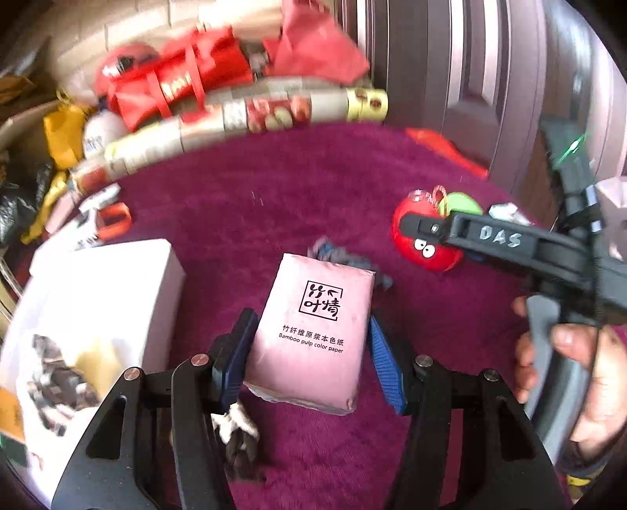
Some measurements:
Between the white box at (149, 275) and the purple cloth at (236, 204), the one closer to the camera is the white box.
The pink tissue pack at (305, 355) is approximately 4.6 cm in width.
